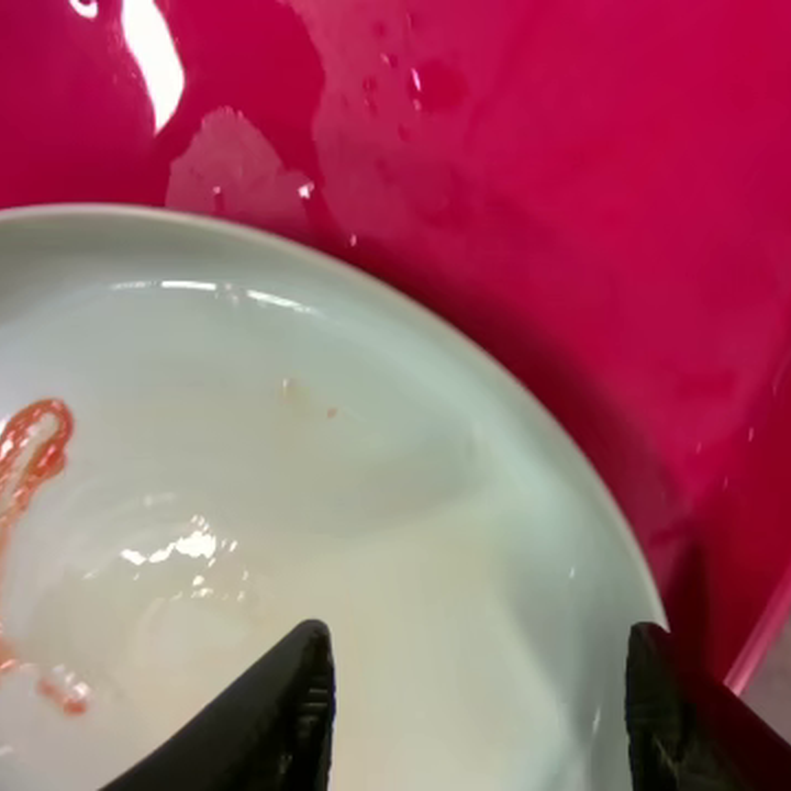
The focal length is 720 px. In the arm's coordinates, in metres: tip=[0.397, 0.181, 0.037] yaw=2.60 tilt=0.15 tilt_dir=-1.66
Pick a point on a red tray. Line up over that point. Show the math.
Red tray: pixel (693, 187)
Going straight down, the gripper lands at: (494, 517)
Offset right in the image: about 0.032 m
Offset up in the image: about 0.060 m
Image right, in the arm's axes = (cos(yaw), sin(yaw)) = (cos(2.60), sin(2.60)) = (-0.857, 0.516)
Image up, in the arm's axes = (-sin(yaw), cos(yaw)) = (-0.516, -0.857)
Move = offset right * image right + offset up * image up = 0.032 * (-0.857, 0.516) + 0.060 * (-0.516, -0.857) = (-0.058, -0.035) m
New position = tip + move = (0.397, 0.181) + (-0.058, -0.035) = (0.339, 0.146) m
Length of the move = sqrt((-0.058)^2 + (-0.035)^2) = 0.068 m
Lined up to begin with (within 0.02 m)? 0.068 >= 0.02, so no
